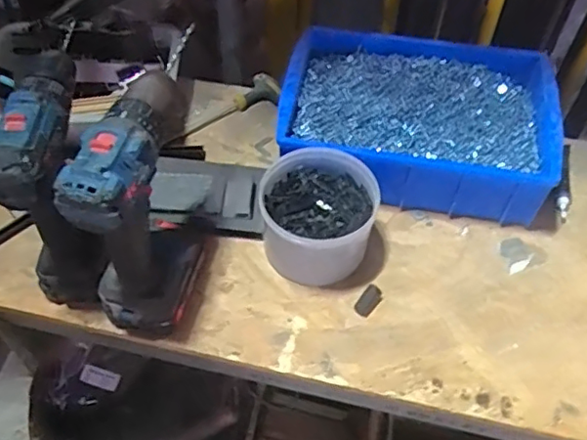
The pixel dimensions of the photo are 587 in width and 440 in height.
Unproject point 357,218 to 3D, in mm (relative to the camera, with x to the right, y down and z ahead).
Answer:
(61, -1, 580)

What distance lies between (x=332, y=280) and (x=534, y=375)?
0.683 feet

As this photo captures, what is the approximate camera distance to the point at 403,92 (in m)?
0.700

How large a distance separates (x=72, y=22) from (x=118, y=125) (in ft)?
1.230

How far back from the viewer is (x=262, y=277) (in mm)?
628

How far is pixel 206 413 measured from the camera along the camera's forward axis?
110.1 cm

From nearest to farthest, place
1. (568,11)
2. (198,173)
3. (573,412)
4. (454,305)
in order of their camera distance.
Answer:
1. (573,412)
2. (454,305)
3. (198,173)
4. (568,11)

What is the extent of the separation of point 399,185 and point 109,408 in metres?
0.726

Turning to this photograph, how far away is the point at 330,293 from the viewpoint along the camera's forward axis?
0.618m

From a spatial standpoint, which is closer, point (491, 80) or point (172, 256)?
point (172, 256)

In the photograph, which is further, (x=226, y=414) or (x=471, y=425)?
(x=226, y=414)

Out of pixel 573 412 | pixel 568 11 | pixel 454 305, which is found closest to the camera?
pixel 573 412

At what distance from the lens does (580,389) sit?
1.854ft

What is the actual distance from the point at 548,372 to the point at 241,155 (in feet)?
1.318

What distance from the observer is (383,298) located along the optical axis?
61.6 centimetres

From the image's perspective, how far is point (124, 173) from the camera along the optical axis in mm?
433

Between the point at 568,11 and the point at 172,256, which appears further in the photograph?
the point at 568,11

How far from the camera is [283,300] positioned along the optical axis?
613 millimetres

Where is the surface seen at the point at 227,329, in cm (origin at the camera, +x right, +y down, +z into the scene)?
(-6.6, 10.8, 59.6)

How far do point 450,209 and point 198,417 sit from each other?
669 mm

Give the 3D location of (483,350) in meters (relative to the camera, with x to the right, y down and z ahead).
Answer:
(0.183, 0.126, 0.590)

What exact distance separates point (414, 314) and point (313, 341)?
0.108 meters

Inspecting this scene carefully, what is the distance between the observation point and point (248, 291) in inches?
24.42
